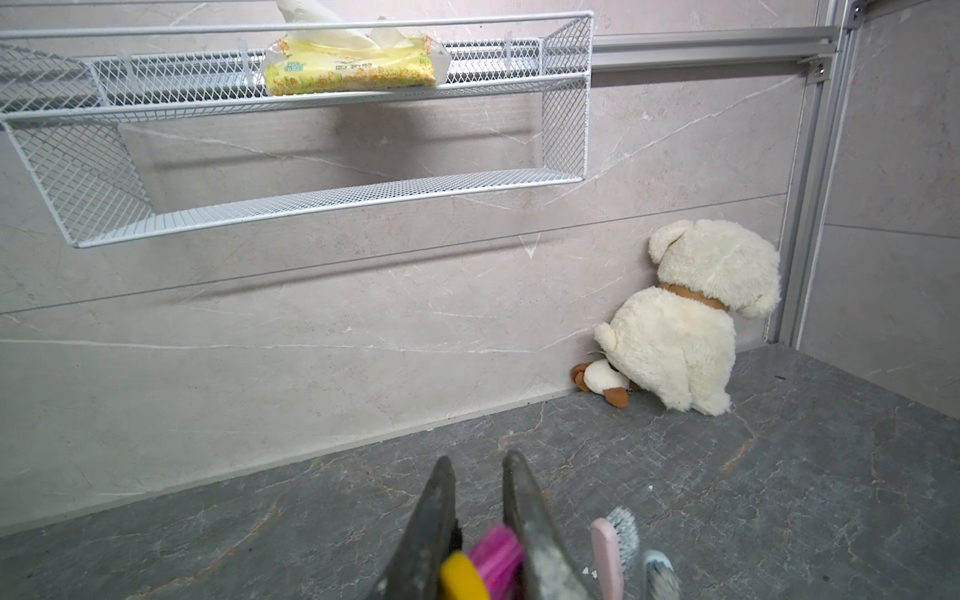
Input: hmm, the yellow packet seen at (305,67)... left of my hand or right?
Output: Horizontally, the yellow packet seen at (305,67) is offset from the gripper to the left.
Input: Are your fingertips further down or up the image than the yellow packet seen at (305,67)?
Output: In the image, the fingertips appear further down.
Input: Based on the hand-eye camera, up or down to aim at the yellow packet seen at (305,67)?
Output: In the wrist camera frame, the gripper points at the yellow packet seen at (305,67) by going up.
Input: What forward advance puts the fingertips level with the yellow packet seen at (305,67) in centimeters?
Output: Along where the gripper points, the separation between its tips and the yellow packet seen at (305,67) is 21.9 cm.
